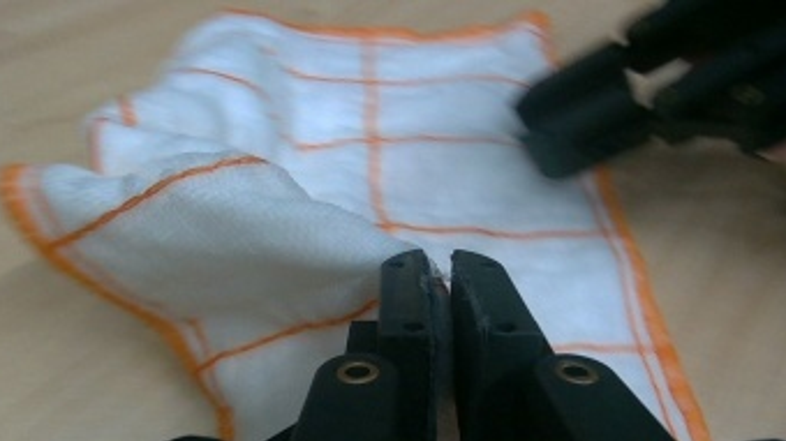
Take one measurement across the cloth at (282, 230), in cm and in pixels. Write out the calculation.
Actual span ≈ 19.5 cm
Edge pixels: (19, 228), (627, 234)
Span in the image = √((627 − 19)² + (234 − 228)²) = 608 px
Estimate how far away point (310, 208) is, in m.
0.116
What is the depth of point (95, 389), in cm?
13.5
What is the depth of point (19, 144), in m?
0.178
